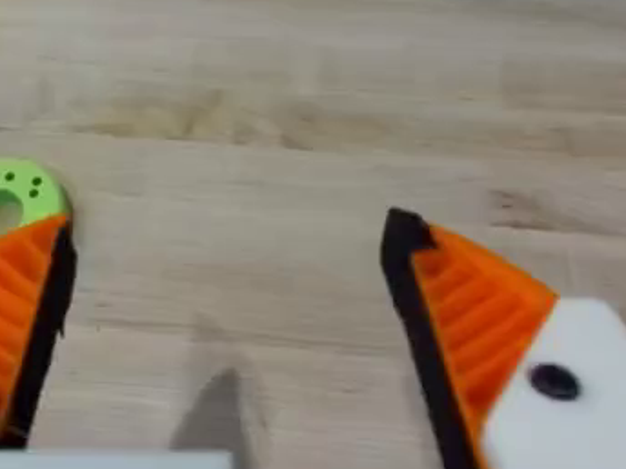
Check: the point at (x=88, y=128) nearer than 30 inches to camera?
Yes.
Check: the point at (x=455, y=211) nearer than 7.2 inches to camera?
No.
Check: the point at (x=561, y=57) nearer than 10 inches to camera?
No.
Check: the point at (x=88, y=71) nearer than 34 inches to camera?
Yes.
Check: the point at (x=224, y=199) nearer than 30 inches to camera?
Yes.
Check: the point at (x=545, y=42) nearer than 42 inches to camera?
Yes.
